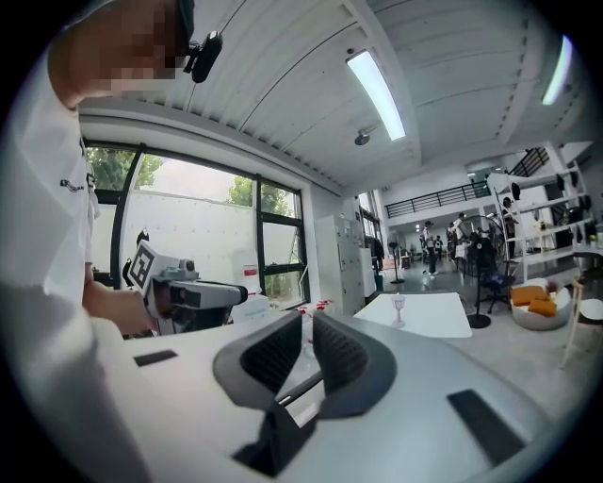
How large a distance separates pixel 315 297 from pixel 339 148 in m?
2.592

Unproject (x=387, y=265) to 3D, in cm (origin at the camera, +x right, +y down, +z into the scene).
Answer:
(311.6, 99.3, 497.0)

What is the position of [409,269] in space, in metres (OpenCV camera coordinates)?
(3.822, 1.102, 4.547)

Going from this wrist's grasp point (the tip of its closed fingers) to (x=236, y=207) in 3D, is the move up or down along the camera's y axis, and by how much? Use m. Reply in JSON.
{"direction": "up", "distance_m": 0.512}

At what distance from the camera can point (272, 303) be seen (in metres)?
1.765

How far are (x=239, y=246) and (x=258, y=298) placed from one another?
855mm

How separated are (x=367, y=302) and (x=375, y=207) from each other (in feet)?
11.970

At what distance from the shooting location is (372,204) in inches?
192.25

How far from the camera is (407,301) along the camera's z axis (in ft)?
3.143

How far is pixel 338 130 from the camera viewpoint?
1.693 metres

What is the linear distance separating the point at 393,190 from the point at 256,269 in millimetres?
5374

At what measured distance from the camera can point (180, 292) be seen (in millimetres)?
139

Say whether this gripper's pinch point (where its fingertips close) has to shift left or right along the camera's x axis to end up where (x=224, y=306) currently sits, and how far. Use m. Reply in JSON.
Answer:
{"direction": "left", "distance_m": 0.095}

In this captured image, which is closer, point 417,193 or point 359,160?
point 359,160

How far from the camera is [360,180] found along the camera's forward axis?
3.128 m

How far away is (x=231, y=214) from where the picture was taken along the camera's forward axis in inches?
70.64

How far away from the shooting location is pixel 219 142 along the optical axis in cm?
142.6

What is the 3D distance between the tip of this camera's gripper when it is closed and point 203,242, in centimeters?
183.9

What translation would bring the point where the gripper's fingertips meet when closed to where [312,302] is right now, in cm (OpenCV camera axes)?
(11.7, 109.5, 236.6)

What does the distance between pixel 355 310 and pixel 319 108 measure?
3064 mm

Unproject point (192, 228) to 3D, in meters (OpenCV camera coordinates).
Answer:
(-1.335, -0.128, 1.408)

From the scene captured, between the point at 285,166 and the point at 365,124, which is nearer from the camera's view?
the point at 365,124

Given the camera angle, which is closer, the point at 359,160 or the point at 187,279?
the point at 187,279

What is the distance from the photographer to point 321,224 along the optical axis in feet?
7.824

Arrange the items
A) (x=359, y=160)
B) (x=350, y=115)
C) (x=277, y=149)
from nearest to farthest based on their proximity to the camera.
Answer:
(x=350, y=115), (x=277, y=149), (x=359, y=160)

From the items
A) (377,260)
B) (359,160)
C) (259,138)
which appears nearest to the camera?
(259,138)

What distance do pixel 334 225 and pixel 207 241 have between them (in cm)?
178.1
